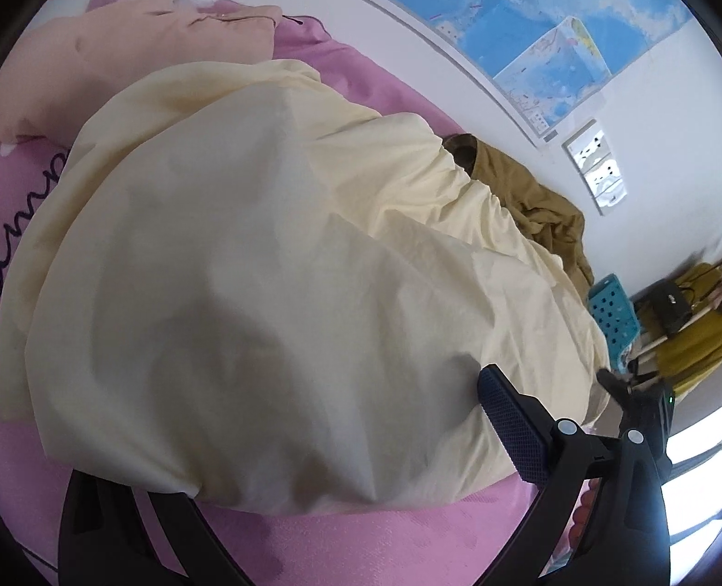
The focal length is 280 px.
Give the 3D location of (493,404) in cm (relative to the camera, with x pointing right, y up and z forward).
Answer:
(4.8, -4.1, 8.9)

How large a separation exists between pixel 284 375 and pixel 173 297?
38 millimetres

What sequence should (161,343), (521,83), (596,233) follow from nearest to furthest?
(161,343) → (521,83) → (596,233)

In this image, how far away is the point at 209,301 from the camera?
0.226 ft

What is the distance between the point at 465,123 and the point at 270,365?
392 millimetres

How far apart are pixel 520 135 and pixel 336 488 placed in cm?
45.6

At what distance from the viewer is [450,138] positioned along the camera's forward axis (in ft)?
1.06

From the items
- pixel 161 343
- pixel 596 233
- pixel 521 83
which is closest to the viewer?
pixel 161 343

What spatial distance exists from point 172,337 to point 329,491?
6.4cm

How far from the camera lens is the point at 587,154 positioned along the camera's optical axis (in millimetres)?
320

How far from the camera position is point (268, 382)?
0.07m

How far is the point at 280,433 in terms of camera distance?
2.68 inches

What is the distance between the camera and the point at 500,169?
295mm

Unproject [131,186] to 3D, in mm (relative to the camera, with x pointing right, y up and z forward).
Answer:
(-79, 37, 68)

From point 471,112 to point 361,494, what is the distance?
414mm

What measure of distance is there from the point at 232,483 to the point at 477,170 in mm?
337

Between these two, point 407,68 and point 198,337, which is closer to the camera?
point 198,337

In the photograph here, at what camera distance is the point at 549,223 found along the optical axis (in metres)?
0.35

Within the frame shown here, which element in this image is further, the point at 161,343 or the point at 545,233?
the point at 545,233

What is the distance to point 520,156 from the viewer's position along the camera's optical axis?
352 mm

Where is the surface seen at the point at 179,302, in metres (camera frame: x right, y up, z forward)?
(-0.050, -0.003, 0.067)

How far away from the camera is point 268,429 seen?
68mm
